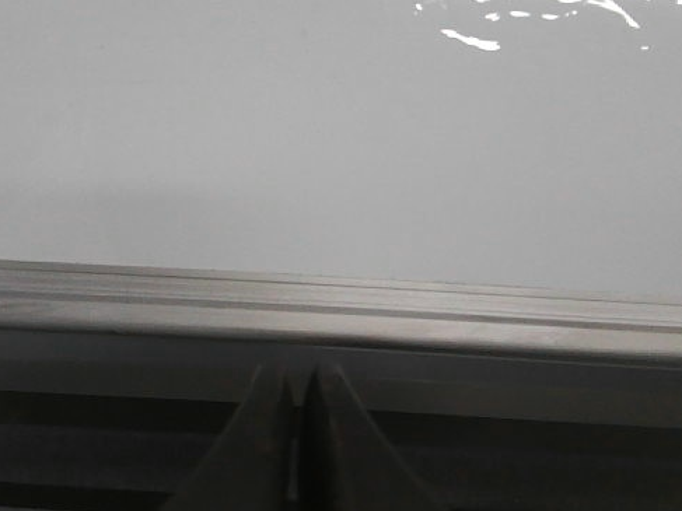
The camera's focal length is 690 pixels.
Q1. How far are point 416,289 and point 462,221 from each other in cm?
A1. 2.5 centimetres.

Q2. Point 567,311 and point 601,51: distance in cm?
A2. 8.2 centimetres.

Q3. Estimate the distance from the camera to point 0,312. In cm, please.
A3. 20.3 centimetres.

Q4. Please report the distance between the lens and point 416,289. In cm, please.
A4. 21.5 centimetres.

Q5. How far from the camera would you say point 462,221 is in cm?
A5. 21.7 centimetres.

